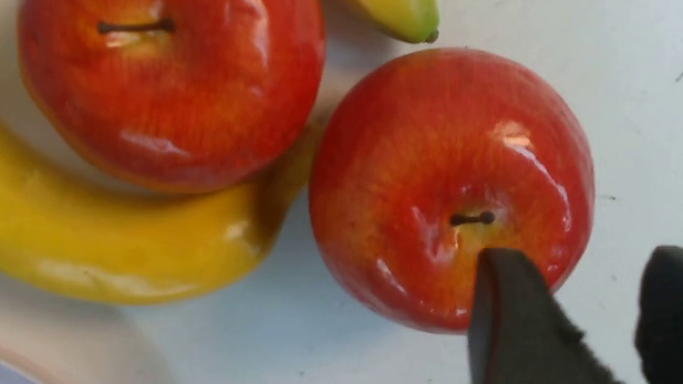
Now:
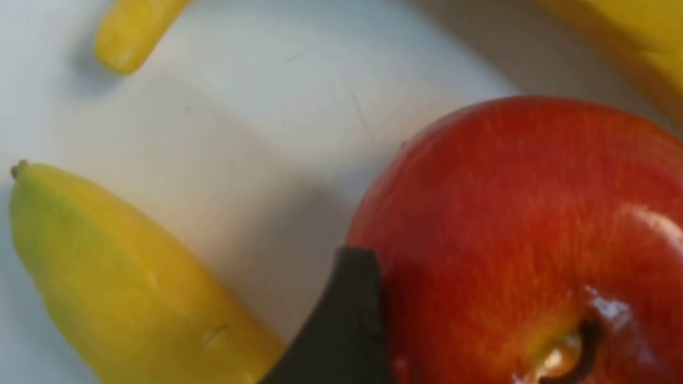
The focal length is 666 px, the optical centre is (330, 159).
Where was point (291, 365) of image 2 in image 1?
on the gripper
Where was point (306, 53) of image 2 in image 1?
out of view
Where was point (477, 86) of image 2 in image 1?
out of view
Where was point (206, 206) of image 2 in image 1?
out of view
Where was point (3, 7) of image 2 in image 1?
out of view
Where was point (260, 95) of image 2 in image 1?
out of view
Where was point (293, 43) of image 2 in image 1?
out of view
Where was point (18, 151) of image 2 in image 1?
out of view
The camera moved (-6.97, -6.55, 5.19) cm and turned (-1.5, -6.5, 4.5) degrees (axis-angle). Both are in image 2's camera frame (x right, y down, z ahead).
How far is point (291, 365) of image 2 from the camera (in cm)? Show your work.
Match in image 1: it moves with the camera, so can't triangulate
Depth by eye: about 7.5 cm
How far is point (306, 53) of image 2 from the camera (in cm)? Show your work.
Match in image 1: out of view, so can't triangulate
Depth by eye: about 18.9 cm
